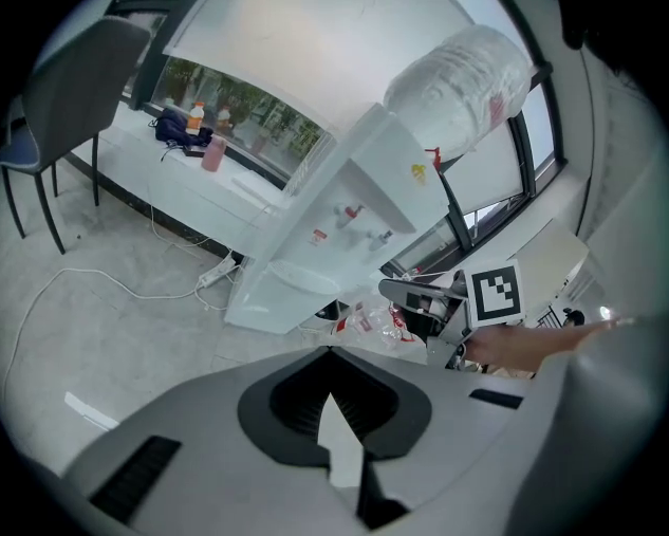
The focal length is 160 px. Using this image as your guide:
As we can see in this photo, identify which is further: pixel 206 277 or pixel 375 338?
pixel 375 338

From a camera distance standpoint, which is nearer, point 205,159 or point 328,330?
point 205,159

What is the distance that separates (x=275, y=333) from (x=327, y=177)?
71.4cm

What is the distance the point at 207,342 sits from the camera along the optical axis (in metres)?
0.499

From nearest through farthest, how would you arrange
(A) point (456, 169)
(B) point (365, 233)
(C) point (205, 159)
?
(B) point (365, 233)
(C) point (205, 159)
(A) point (456, 169)

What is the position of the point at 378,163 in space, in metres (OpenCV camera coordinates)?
(0.074, -0.173, 0.231)

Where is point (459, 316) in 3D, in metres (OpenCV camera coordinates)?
(0.137, 0.054, 0.146)

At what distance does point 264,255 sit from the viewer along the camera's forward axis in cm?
35.5

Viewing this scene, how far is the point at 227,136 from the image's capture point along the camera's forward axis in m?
0.635

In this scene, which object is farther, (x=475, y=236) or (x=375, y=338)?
(x=475, y=236)

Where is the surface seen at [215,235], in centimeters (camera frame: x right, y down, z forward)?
(-56.8, -15.7, 64.6)

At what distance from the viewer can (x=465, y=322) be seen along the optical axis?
0.464ft

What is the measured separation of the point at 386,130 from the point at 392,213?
17.4cm

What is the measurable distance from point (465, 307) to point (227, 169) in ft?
2.996

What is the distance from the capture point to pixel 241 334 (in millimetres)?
613

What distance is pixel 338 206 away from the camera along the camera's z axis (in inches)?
12.67

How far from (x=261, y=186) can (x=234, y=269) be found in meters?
0.429

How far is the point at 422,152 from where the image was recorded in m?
0.219

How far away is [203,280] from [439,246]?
177.5cm

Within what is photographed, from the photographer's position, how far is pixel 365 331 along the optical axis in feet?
2.828

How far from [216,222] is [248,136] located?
52.4cm

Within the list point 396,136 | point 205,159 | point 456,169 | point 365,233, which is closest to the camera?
point 396,136

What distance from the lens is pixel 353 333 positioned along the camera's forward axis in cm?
90.1
